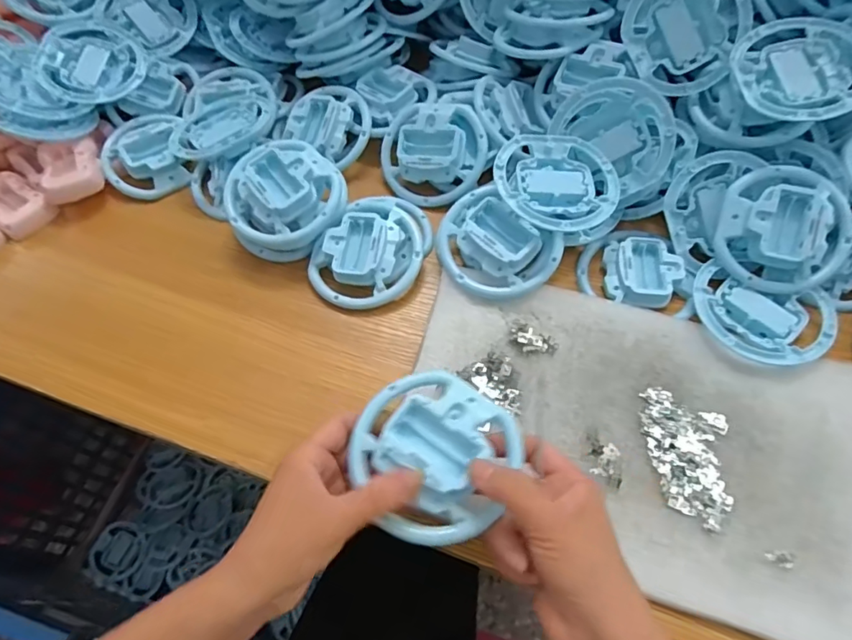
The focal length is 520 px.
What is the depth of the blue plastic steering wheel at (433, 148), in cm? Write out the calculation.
Edges: (380, 155), (488, 155)
Physical span: about 10.6 cm
Span in pixels = 488 - 380 = 108 px
Distance from the camera = focal length * physical span / span in pixels = 520 * 10.6 / 108 = 51.0 cm
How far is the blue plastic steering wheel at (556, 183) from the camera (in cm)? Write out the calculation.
Edges: (493, 180), (619, 180)
Physical span: about 10.8 cm
Span in pixels = 619 - 493 = 126 px
Distance from the camera = focal length * physical span / span in pixels = 520 * 10.8 / 126 = 44.6 cm
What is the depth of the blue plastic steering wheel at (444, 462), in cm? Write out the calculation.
Edges: (346, 458), (525, 458)
Physical span: about 10.8 cm
Span in pixels = 525 - 346 = 179 px
Distance from the camera = focal length * physical span / span in pixels = 520 * 10.8 / 179 = 31.4 cm
